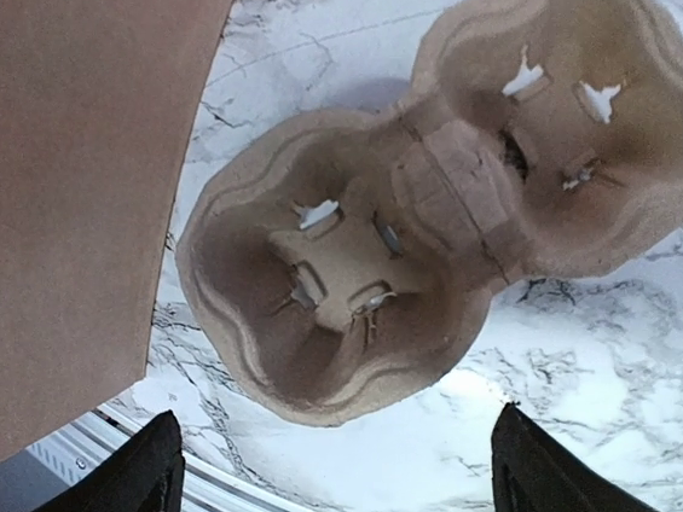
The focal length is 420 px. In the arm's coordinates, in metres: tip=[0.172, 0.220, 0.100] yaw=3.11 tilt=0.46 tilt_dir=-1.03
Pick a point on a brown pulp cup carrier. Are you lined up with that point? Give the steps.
Brown pulp cup carrier: pixel (503, 175)
Going straight down, the gripper lands at: (373, 363)
Gap right in the picture ≈ 0.042 m
Gap up in the picture ≈ 0.065 m
Picture right, in the arm's axes = (cos(yaw), sin(yaw)) = (cos(3.11), sin(3.11)) = (-1.000, 0.032)
Picture up, in the arm's axes = (-sin(yaw), cos(yaw)) = (-0.032, -1.000)
Move = gap right × picture right + gap up × picture up = 0.042 × (-1.000, 0.032) + 0.065 × (-0.032, -1.000) = (-0.044, -0.064) m
Target = tip + move = (0.172, 0.220) + (-0.044, -0.064) = (0.128, 0.156) m
Length of the move = √((-0.044)² + (-0.064)²) = 0.078 m
Lined up (within 0.02 m)? 0.078 ≥ 0.02, so no
